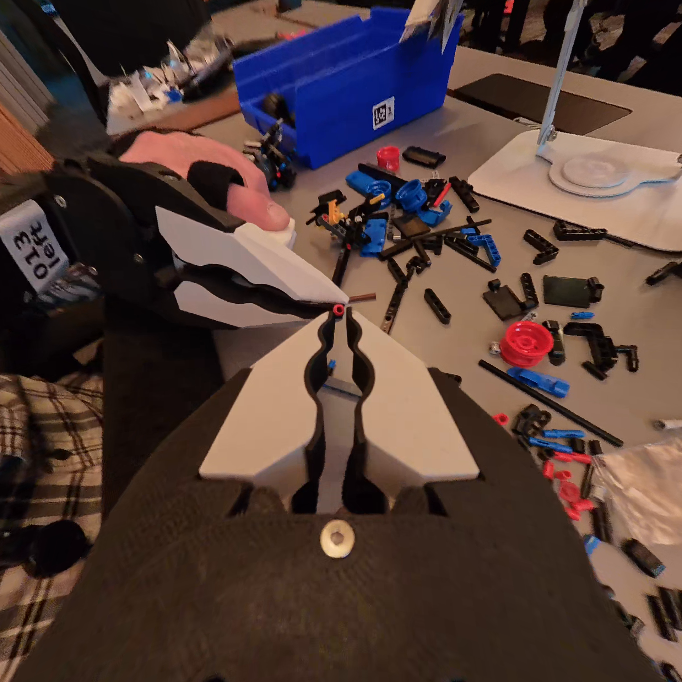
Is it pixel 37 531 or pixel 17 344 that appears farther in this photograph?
pixel 17 344

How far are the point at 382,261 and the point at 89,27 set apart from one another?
115.9cm

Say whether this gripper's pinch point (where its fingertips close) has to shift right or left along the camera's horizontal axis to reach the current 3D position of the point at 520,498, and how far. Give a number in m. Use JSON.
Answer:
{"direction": "right", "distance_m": 0.037}

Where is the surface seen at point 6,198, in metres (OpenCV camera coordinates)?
(-0.156, -0.066, 0.133)

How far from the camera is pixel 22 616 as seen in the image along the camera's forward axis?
0.166 m

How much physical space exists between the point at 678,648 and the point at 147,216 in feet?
1.079

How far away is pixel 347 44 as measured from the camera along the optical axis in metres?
0.511

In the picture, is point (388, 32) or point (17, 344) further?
point (388, 32)

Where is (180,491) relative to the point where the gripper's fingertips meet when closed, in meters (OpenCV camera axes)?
(-0.034, 0.046, -0.093)

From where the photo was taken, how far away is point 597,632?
1.69 inches

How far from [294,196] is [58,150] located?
405.5 centimetres

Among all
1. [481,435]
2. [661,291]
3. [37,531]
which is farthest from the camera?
[661,291]

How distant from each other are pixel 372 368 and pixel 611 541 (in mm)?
181

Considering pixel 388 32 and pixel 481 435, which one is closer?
pixel 481 435

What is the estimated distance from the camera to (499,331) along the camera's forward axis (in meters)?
0.240

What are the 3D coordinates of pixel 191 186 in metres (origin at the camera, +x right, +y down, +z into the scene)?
(-0.076, -0.079, 0.146)

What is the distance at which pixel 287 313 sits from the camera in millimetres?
155

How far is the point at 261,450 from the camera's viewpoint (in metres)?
0.068

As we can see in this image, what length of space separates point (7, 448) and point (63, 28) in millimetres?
4076

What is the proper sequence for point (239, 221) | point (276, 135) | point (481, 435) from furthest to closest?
point (276, 135) → point (239, 221) → point (481, 435)

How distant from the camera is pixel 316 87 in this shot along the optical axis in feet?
1.153

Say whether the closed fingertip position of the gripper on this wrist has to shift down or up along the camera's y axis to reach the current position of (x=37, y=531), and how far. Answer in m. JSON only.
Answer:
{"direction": "down", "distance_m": 0.135}

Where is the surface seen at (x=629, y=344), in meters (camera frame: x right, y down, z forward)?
(0.219, 0.002, 0.217)

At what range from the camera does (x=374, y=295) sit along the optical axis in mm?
277

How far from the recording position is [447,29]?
1.153 feet

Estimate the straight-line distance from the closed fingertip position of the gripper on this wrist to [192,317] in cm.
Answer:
9.8

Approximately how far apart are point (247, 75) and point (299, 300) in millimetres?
538
